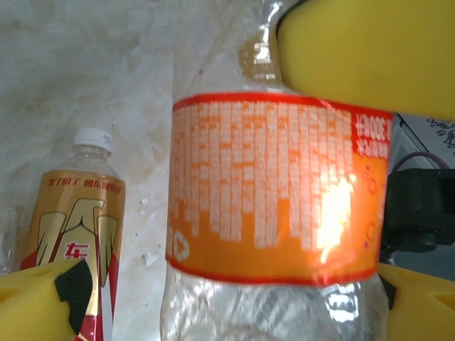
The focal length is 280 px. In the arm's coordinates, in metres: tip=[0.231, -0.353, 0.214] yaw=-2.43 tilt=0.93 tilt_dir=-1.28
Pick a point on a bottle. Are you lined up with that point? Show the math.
Bottle: at (79, 206)
Going straight down, the gripper lands at: (119, 276)
Gap right in the image ~ -0.045 m
Gap up in the image ~ 0.046 m
Image right, in the arm's axes = (cos(yaw), sin(yaw)) = (cos(-2.43), sin(-2.43)) = (-0.757, -0.653)
Image up, in the arm's axes = (-sin(yaw), cos(yaw)) = (0.653, -0.757)
Move = gap right * image right + gap up * image up = -0.045 * (-0.757, -0.653) + 0.046 * (0.653, -0.757) = (0.064, -0.005) m
Target = tip + move = (0.231, -0.353) + (0.064, -0.005) = (0.295, -0.358) m
Distance to move = sqrt(0.064**2 + (-0.005)**2) = 0.064 m
Lined up (within 0.02 m)? 0.064 >= 0.02, so no
